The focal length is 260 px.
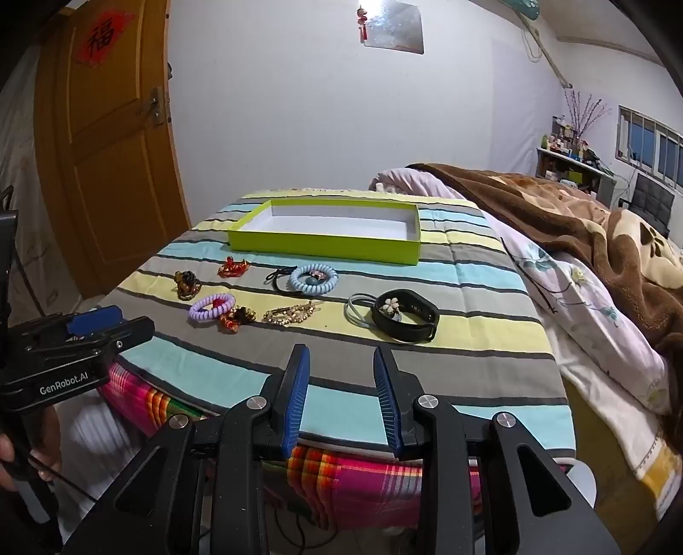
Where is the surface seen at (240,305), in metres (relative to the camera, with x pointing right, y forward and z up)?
(-0.108, 0.273, -0.021)

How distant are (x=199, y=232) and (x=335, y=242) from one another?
0.969ft

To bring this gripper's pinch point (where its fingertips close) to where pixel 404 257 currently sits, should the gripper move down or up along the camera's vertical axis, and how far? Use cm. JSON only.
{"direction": "up", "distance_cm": 7.3}

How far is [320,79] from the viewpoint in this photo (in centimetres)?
108.4

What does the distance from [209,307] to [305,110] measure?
1328 millimetres

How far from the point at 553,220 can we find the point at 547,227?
31mm

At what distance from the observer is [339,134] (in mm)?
1296

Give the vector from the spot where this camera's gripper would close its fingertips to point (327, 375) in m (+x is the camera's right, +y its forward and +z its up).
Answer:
(-0.010, 0.067, -0.032)

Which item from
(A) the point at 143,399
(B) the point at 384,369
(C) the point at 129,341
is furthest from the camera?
(A) the point at 143,399

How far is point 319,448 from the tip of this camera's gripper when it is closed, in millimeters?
70

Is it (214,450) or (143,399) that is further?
(143,399)

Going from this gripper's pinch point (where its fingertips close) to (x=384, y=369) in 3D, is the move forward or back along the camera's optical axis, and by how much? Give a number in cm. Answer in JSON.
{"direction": "back", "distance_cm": 2.9}

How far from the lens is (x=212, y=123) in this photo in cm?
108.1

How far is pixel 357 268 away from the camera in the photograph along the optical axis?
0.324 metres

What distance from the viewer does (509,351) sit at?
0.199 meters

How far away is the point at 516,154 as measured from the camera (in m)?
1.601

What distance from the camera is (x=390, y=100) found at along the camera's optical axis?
1.227 m

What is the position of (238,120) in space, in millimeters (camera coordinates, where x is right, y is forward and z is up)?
(-534, 1116, 881)

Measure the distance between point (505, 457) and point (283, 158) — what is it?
1.508m

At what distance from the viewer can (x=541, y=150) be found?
1569 millimetres

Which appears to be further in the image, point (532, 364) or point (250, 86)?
point (250, 86)

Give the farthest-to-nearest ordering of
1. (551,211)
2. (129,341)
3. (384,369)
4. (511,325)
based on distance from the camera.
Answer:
(551,211), (511,325), (129,341), (384,369)

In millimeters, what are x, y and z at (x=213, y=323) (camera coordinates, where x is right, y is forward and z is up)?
(-130, 247, -38)

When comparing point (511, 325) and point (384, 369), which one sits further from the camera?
point (511, 325)

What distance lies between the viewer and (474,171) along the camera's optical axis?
2.718 ft

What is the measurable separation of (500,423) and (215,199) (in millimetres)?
1582

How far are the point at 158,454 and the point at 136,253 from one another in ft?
4.793
